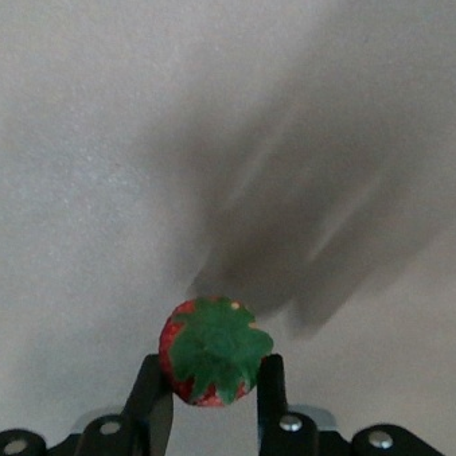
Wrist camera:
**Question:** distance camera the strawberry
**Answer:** 5.4 in or so.

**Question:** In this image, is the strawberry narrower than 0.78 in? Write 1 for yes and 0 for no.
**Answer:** 0

